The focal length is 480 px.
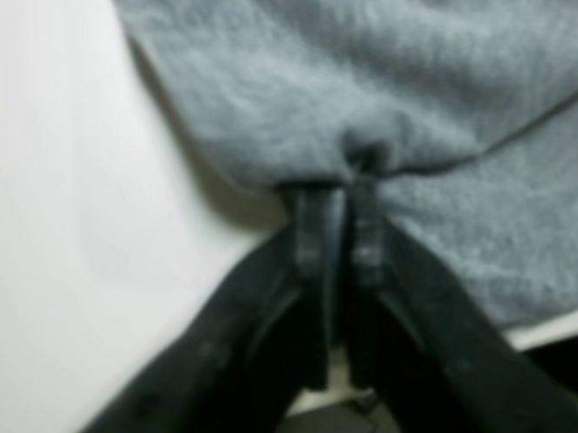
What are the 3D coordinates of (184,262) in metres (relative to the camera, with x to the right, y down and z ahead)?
(-0.026, 0.012, 0.122)

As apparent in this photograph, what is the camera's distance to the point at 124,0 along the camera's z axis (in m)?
0.116

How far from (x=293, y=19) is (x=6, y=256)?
0.283 feet

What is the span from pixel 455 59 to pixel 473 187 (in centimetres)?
3.4

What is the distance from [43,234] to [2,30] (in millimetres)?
46

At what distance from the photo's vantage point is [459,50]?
0.375 ft

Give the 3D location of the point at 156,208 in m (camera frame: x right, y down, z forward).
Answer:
(-0.032, -0.002, 0.121)

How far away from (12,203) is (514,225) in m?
0.127

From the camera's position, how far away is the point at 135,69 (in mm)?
119

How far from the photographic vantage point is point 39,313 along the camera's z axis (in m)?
0.119

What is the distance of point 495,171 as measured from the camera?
0.130 meters

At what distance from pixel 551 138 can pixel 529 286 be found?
0.044 metres

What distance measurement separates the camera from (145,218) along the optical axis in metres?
0.121

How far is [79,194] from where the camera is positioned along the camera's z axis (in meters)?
0.119

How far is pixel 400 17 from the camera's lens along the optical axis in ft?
0.374

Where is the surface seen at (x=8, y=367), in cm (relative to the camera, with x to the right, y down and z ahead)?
(-6.6, 3.6, 11.8)

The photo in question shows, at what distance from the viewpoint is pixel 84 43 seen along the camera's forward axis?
0.385 ft

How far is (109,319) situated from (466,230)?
0.094 m
